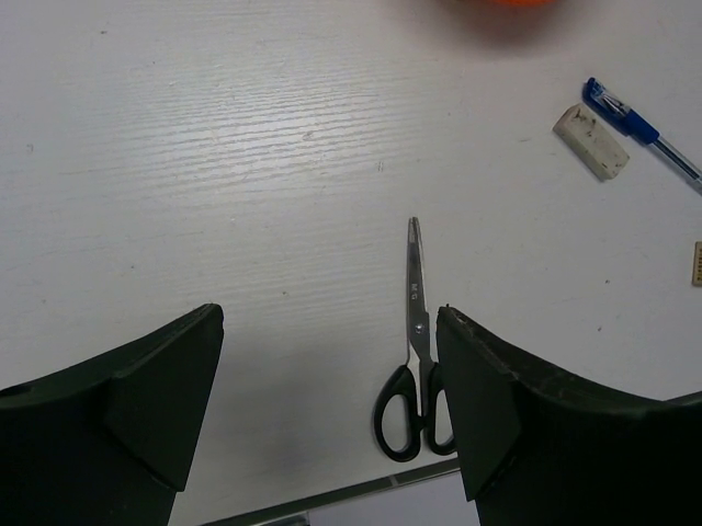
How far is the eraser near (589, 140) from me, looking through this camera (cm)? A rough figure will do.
Approximately 29 cm
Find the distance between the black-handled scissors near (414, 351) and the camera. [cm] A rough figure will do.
Approximately 28 cm
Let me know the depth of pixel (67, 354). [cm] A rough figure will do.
Approximately 24 cm
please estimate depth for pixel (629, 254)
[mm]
Approximately 312 mm
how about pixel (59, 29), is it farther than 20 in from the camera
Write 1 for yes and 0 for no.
0
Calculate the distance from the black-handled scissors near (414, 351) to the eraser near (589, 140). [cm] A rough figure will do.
Approximately 18 cm
